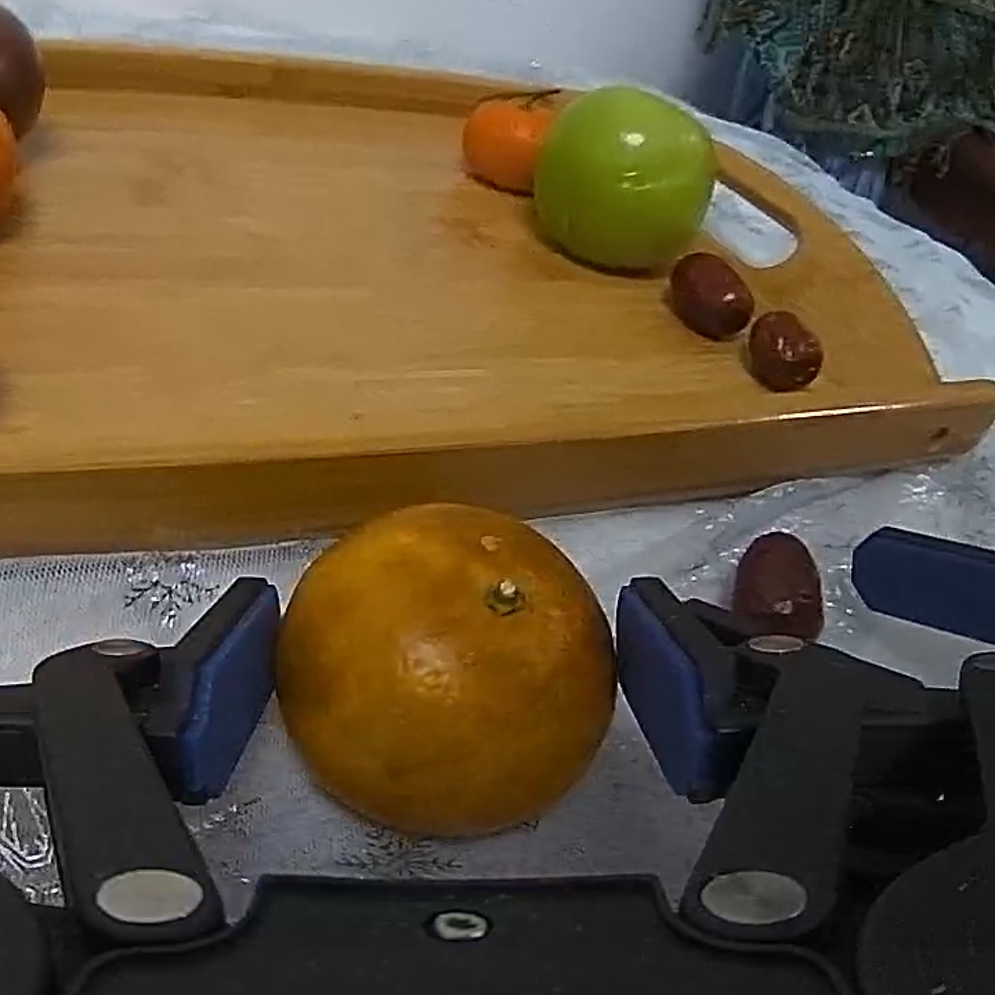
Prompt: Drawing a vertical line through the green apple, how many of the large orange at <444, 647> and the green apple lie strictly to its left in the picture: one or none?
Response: One

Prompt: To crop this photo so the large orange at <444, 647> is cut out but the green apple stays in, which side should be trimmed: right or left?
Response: Left

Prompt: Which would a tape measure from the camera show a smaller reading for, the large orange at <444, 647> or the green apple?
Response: The large orange

